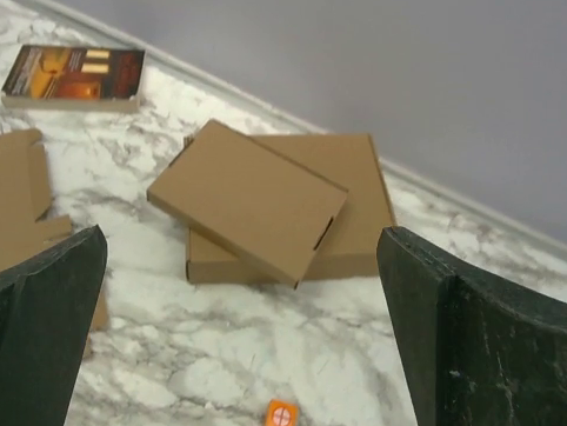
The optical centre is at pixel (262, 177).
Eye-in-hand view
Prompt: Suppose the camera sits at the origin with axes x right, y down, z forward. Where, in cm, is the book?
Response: (-30.1, -15.3, 71.2)

